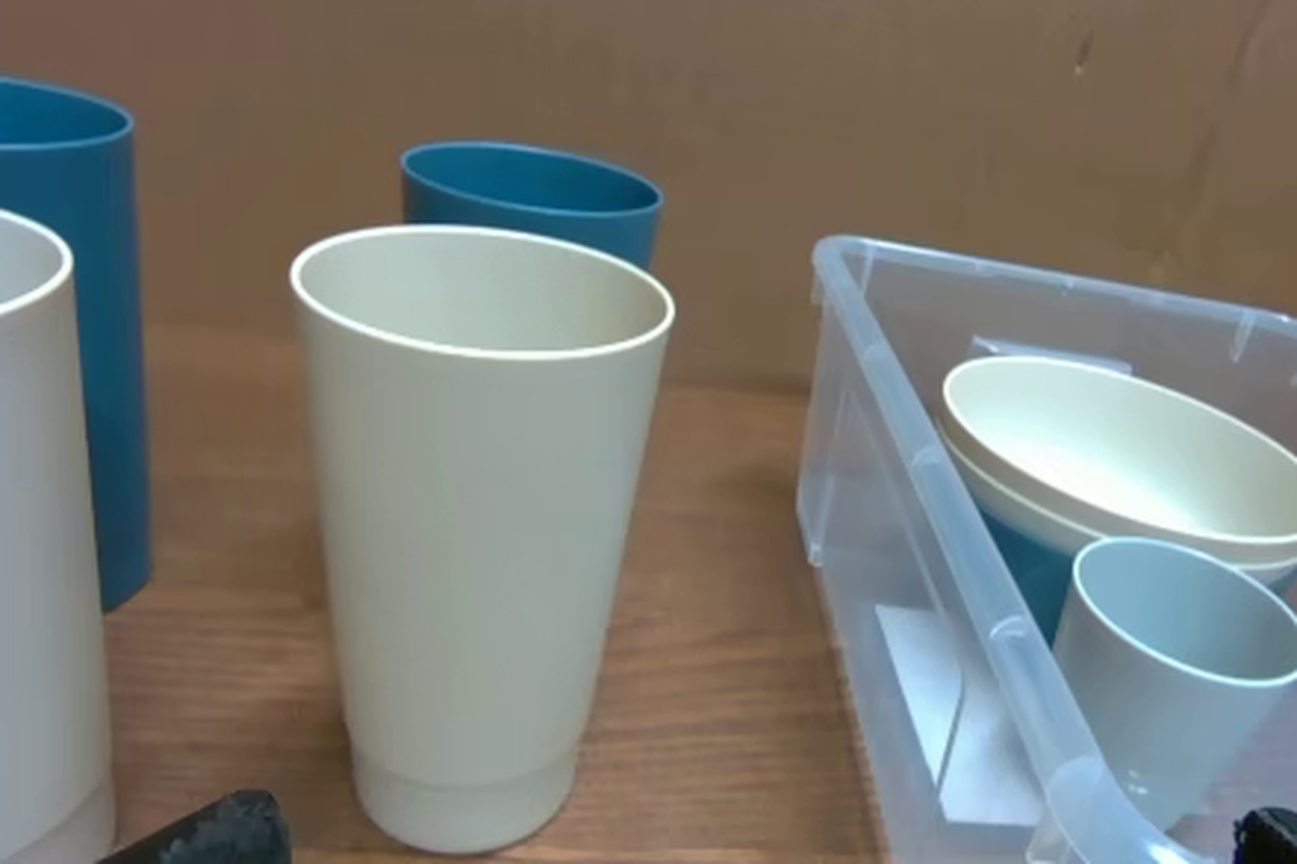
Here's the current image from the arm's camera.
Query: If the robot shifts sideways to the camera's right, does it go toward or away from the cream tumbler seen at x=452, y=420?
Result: away from
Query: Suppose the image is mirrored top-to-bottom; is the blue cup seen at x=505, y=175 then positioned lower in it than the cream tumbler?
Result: yes
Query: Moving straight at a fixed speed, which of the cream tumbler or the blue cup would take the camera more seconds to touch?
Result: the blue cup
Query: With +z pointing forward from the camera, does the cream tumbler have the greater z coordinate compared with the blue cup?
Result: no
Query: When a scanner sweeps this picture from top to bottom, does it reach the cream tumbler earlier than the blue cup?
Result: no
